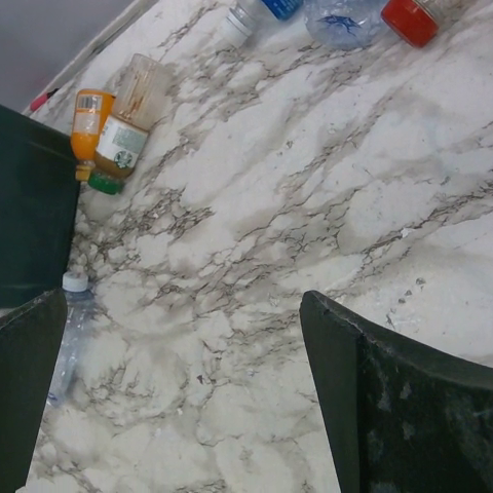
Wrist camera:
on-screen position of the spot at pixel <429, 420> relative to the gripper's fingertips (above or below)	below
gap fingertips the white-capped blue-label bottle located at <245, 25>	34.3 cm
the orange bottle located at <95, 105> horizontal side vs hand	left
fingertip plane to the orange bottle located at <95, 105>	39.6 cm
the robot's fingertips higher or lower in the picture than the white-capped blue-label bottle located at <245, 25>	lower
